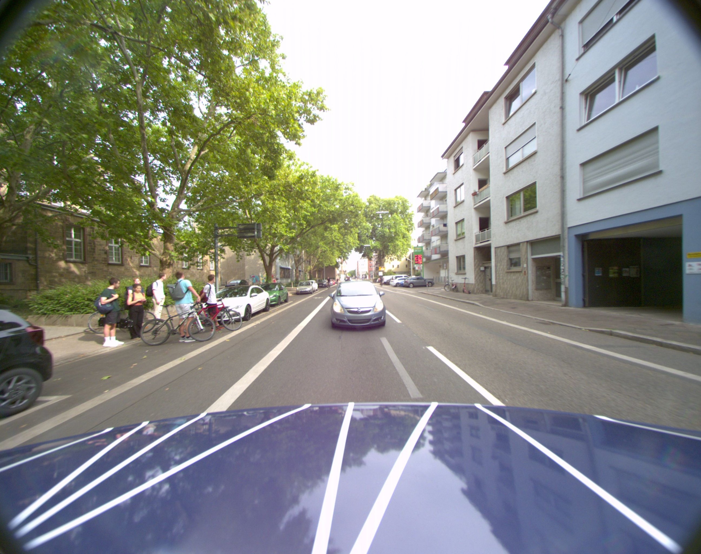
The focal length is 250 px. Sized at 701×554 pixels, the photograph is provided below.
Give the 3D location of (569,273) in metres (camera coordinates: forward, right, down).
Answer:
(10.28, 9.08, -0.26)

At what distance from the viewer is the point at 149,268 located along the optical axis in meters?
29.2

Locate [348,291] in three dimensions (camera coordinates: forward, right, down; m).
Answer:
(9.63, -0.12, 0.45)

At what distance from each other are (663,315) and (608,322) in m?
2.76

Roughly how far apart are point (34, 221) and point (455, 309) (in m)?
26.5

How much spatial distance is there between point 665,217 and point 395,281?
31993 mm

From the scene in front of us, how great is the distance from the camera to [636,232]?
26.6 ft

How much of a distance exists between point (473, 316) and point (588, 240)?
5315 mm

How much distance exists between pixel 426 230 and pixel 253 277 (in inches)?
1315

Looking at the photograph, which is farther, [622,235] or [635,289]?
[635,289]

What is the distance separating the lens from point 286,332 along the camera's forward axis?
26.3 ft

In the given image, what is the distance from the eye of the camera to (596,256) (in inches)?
397

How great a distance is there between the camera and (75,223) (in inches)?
843

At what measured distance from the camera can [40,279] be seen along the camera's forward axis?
61.4 feet

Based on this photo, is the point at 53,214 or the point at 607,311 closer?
the point at 607,311

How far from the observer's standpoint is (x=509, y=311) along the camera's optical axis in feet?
38.0

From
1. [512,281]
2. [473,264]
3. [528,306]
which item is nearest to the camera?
[528,306]

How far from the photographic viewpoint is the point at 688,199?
261 inches

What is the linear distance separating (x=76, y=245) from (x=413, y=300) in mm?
29130

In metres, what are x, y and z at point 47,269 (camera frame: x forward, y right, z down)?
(19.32, -23.88, -0.83)

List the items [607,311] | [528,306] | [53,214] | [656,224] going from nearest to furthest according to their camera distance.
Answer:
[656,224]
[607,311]
[528,306]
[53,214]

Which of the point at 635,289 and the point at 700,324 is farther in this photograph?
the point at 635,289

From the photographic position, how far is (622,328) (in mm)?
7454
